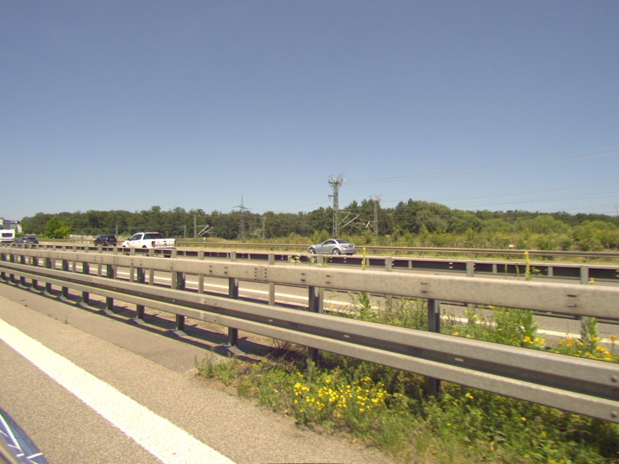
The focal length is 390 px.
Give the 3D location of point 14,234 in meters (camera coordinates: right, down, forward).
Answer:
(-51.68, 0.33, 67.69)

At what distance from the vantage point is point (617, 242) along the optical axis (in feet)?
79.9

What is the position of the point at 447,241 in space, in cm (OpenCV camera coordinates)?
(1169, 74, 3282)

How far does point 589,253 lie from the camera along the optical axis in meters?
21.7

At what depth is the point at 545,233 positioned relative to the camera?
2903cm

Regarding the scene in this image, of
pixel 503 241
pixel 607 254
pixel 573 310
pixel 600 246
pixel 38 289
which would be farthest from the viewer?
pixel 503 241

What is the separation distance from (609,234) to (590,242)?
1187 millimetres

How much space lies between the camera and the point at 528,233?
29127 millimetres

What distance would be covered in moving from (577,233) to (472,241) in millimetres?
6925

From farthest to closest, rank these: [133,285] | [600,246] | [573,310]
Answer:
[600,246], [133,285], [573,310]

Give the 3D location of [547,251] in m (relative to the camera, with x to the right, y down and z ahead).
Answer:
(14.16, 1.10, 22.99)

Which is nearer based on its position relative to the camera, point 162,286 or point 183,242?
point 162,286

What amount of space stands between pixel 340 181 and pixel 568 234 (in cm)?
3774

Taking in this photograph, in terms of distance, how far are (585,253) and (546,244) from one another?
4.20m

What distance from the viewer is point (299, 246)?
43.3 metres

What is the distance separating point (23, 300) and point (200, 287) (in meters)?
4.43

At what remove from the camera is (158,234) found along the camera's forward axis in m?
25.8

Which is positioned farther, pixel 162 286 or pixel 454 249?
pixel 454 249

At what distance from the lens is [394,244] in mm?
35366

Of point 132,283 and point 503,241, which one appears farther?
point 503,241

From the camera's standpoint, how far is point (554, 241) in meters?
26.2

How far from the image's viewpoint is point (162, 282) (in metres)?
13.4

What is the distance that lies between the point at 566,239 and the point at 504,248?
154 inches
